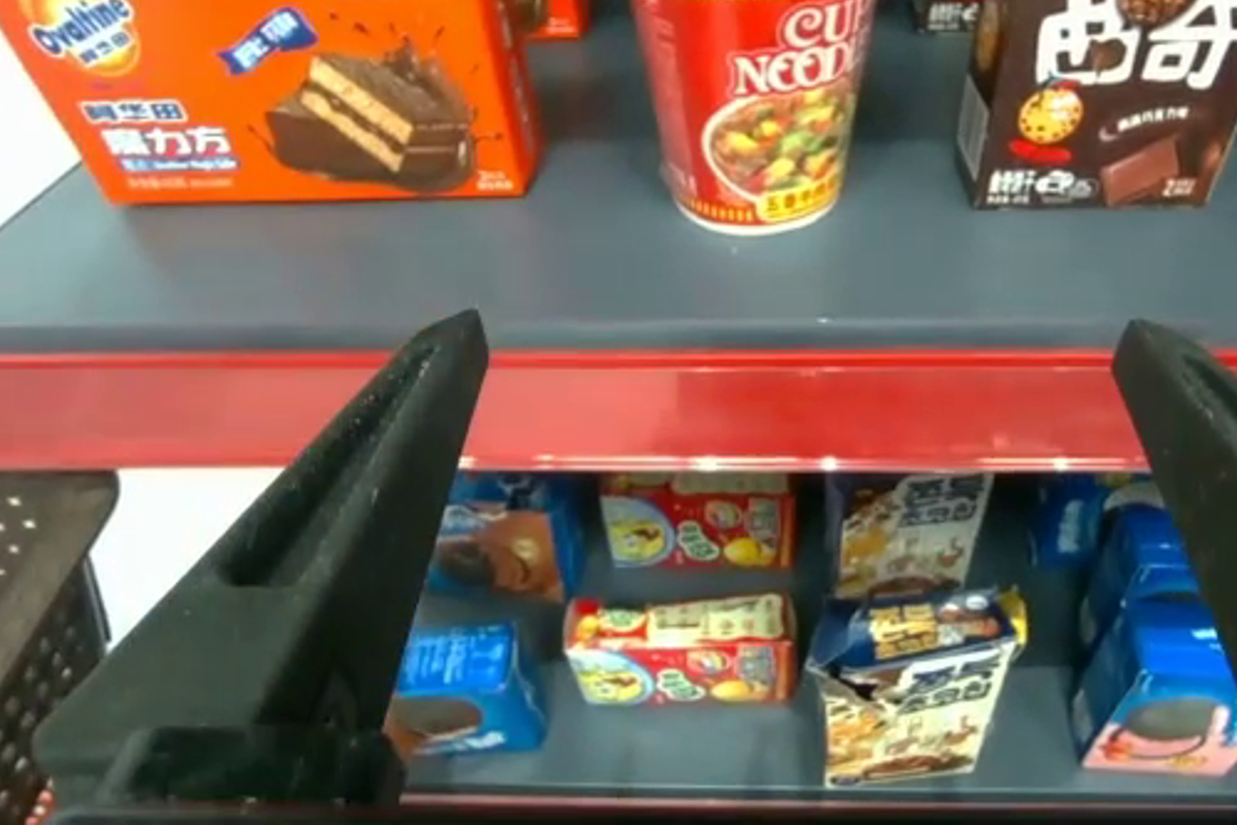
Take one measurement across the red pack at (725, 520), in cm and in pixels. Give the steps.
Actual size ≈ 15.6 cm
Endpoints: (606, 520), (794, 520)
Apparent size = 794 - 606 = 188 px
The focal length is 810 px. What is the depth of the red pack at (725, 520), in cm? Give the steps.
Distance = focal length * actual size / apparent size = 810 * 15.6 / 188 = 67.2 cm
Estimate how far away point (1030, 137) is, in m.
0.29
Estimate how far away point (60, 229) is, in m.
0.33
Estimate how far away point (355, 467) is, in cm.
9.2
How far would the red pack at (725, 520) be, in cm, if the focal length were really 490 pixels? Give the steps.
Distance = focal length * actual size / apparent size = 490 * 15.6 / 188 = 40.7 cm
